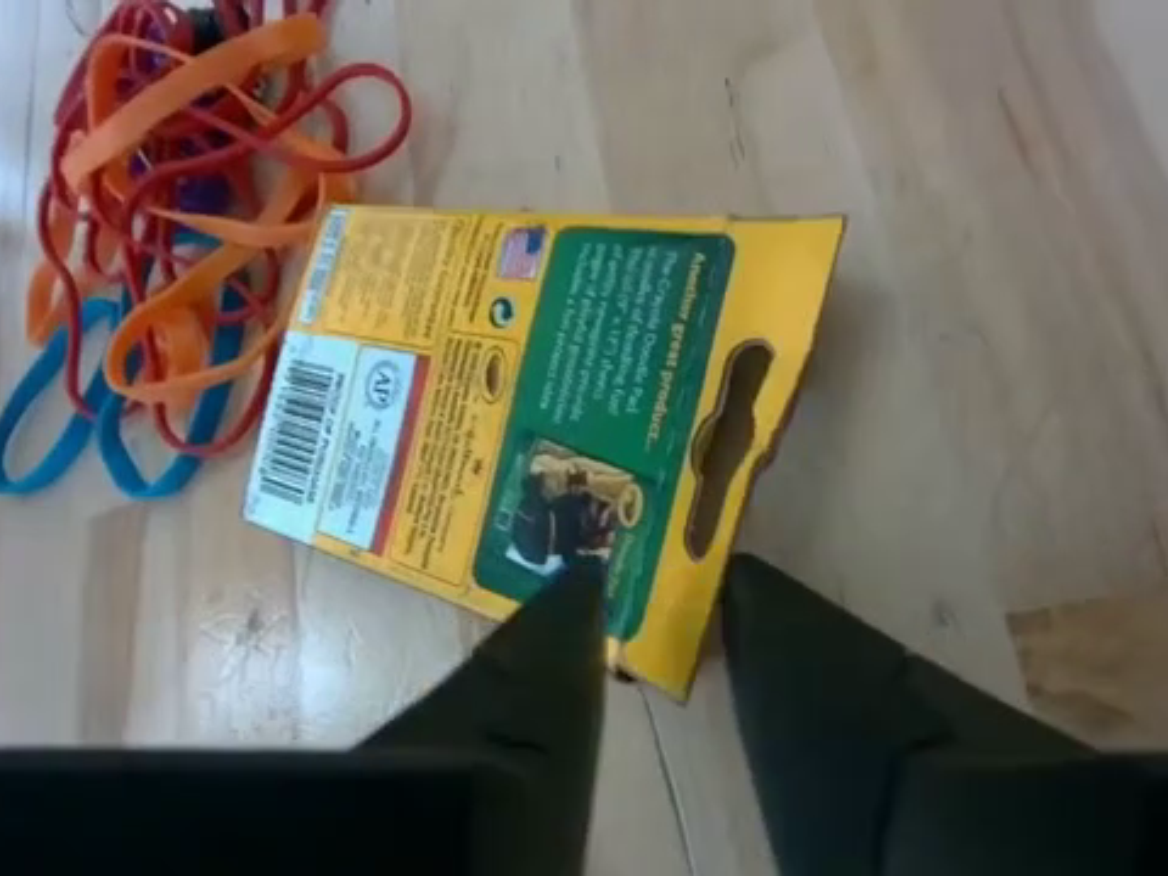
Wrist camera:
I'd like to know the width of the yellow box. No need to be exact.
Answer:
7 centimeters
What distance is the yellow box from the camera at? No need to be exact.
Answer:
13 centimeters
